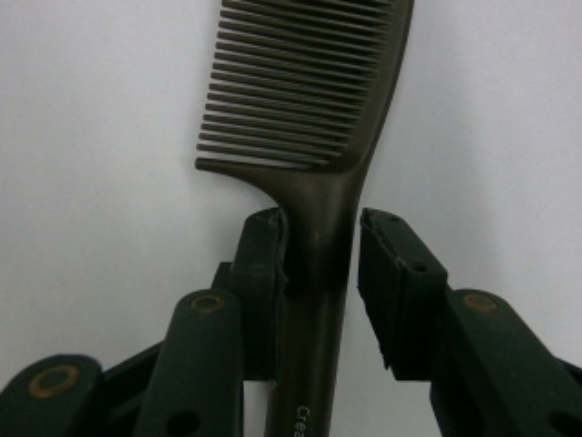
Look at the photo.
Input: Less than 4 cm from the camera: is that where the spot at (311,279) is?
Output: no
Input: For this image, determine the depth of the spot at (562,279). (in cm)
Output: ~13.4 cm
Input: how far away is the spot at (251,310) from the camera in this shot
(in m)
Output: ~0.069 m
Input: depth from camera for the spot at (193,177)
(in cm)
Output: ~11.2 cm
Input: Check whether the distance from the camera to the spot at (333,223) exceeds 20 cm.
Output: no
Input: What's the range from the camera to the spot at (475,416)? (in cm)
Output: ~5.8 cm
